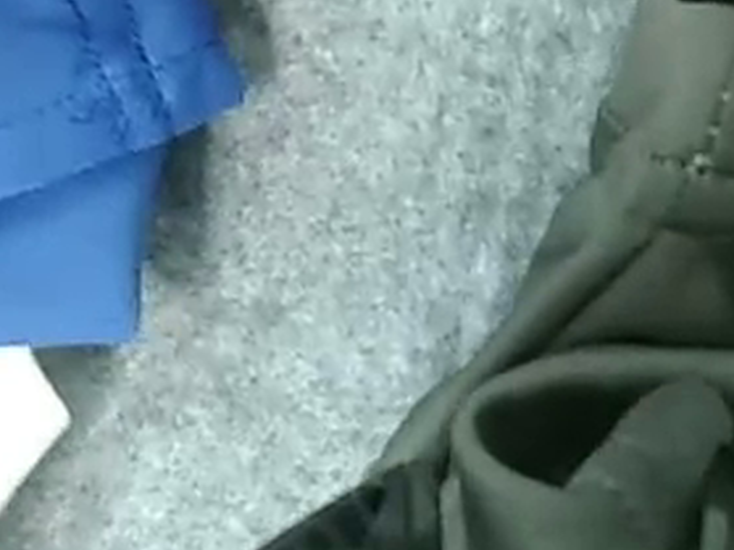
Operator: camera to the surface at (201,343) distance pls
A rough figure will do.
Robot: Depth: 19 cm.
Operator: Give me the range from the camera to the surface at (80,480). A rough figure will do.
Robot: I'd estimate 19 cm.
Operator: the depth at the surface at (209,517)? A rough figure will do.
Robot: Around 19 cm.
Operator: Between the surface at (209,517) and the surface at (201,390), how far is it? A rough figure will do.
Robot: Best guess: 2 cm.
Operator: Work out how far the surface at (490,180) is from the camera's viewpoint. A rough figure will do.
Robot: Its depth is about 17 cm.
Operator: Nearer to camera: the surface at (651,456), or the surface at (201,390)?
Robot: Pretty sure it's the surface at (651,456).
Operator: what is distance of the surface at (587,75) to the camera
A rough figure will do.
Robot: 17 cm.
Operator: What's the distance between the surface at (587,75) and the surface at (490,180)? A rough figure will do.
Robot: approx 2 cm
